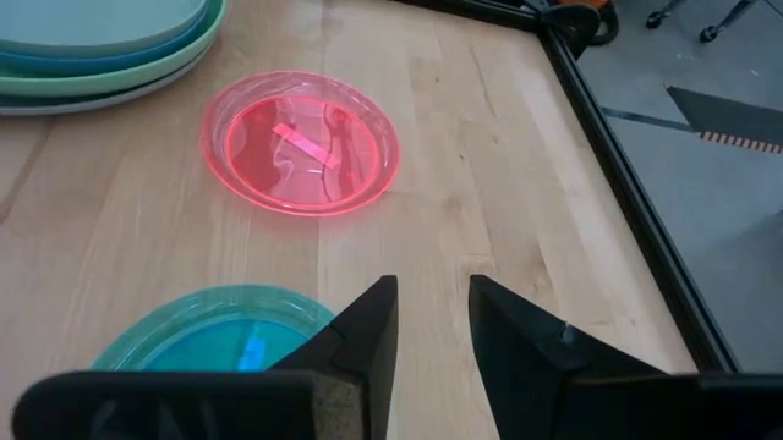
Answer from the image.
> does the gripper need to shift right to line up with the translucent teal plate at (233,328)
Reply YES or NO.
NO
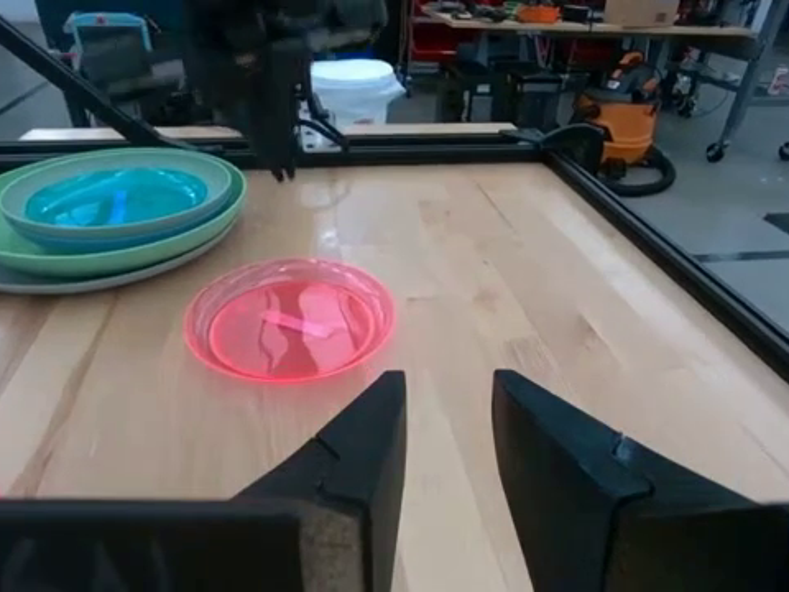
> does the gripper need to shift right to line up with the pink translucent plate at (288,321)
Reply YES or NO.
NO
